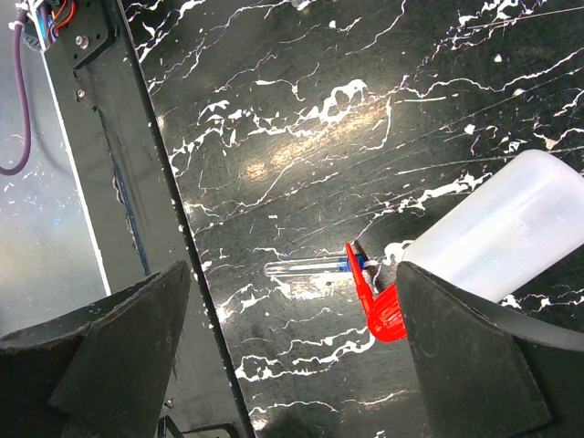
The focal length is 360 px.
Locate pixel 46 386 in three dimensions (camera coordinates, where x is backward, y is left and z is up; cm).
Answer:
(-6.3, 4.5, -2.9)

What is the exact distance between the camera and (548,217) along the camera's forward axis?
0.613 ft

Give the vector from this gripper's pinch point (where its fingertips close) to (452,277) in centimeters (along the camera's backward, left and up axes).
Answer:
(-5.9, -9.3, -1.3)

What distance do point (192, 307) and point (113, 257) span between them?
0.377ft

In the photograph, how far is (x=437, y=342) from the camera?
0.106 metres

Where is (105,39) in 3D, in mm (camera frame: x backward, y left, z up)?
(-377, 203, 195)

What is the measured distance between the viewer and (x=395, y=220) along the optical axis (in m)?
0.269

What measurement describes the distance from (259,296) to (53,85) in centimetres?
36.1

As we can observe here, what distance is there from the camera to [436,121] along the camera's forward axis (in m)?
0.255

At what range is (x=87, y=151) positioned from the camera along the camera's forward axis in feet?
1.320

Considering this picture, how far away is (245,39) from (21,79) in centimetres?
33.2

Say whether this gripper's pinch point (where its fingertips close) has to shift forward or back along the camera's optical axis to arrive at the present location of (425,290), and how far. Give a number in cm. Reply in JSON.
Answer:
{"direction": "back", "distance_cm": 3.4}

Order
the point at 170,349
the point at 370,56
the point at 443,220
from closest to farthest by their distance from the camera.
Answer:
the point at 170,349
the point at 443,220
the point at 370,56

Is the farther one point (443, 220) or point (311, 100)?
point (311, 100)

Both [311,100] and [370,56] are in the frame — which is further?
[311,100]

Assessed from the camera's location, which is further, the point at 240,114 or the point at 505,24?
the point at 240,114

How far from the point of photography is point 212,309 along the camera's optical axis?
34.4cm

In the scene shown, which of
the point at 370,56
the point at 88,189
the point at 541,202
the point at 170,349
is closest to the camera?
the point at 170,349

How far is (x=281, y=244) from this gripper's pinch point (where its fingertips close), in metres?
0.160

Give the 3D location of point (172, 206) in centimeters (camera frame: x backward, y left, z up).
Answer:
(-35.6, 12.2, 1.6)

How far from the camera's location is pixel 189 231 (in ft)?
1.149

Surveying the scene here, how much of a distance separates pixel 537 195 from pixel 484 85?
0.095 meters

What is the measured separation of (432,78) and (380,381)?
0.761ft

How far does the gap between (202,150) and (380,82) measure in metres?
0.173

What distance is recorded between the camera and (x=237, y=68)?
0.322 m

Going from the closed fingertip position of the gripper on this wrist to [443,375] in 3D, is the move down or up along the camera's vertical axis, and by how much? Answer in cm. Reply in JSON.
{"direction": "down", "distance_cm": 2.5}

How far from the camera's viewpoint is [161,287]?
0.117 meters
